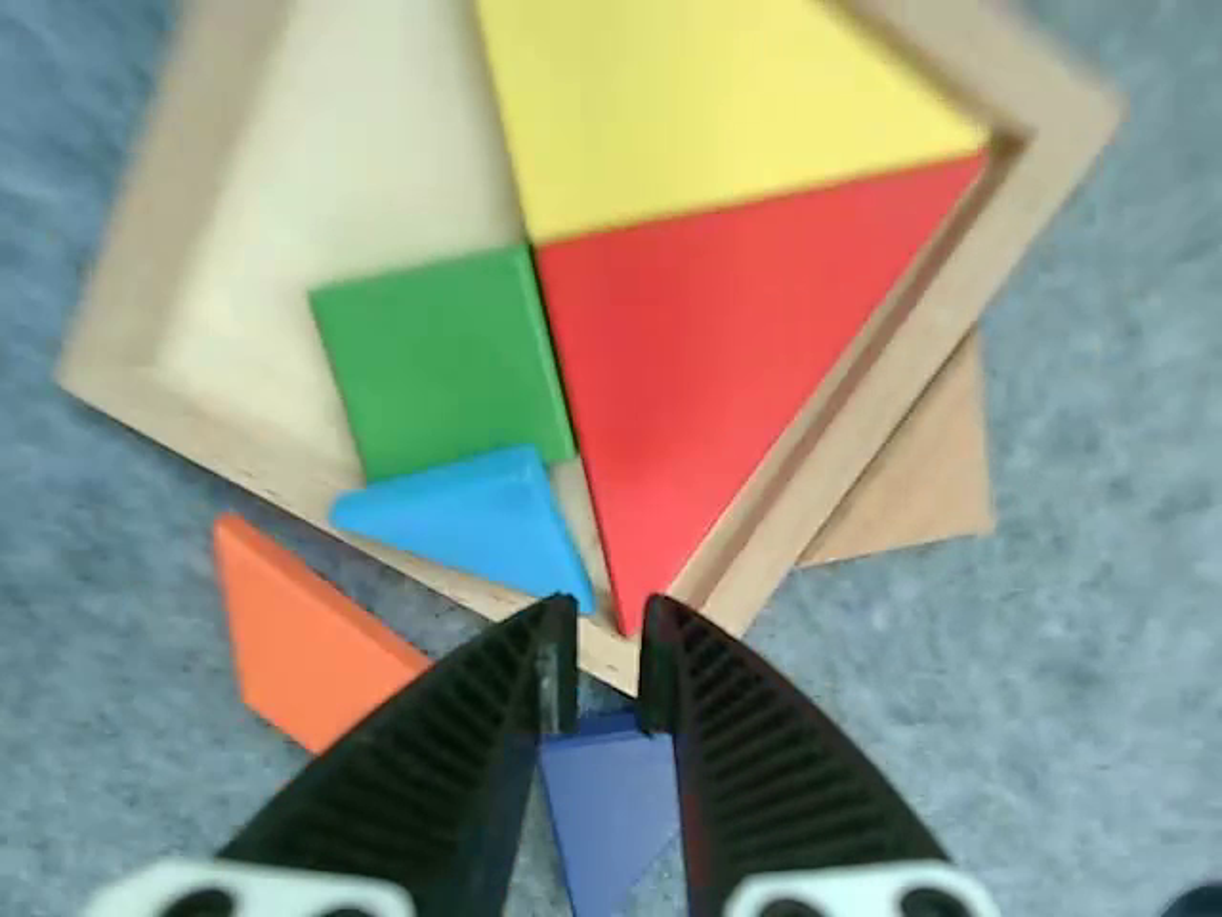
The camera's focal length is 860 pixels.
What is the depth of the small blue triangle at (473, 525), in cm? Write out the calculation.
True size ≈ 2.1 cm
Endpoints: (459, 567), (499, 450)
Size in pixels = √((499 − 459)² + (567 − 450)²) = 124 px
Depth = focal length × true size / size in pixels = 860 × 2.1 / 124 = 14.6 cm
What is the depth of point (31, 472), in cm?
15.2
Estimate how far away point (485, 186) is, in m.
0.133
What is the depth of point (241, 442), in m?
0.142
